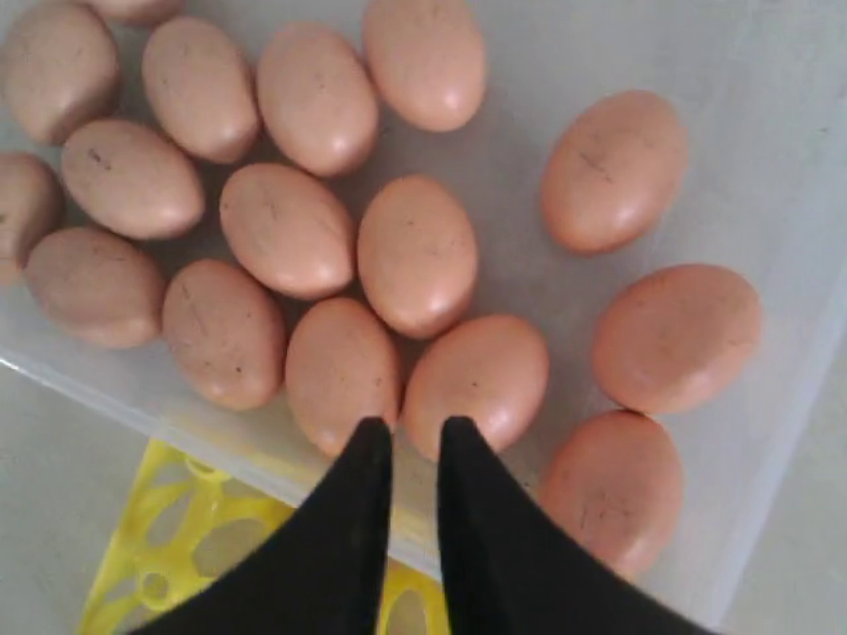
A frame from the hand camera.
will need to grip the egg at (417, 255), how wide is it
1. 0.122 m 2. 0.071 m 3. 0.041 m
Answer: 3
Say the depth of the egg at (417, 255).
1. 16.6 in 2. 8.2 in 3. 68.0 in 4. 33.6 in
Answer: 2
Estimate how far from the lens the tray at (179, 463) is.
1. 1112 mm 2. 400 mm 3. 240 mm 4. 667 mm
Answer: 3
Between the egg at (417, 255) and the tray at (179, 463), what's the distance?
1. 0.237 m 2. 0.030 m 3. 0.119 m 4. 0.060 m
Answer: 3
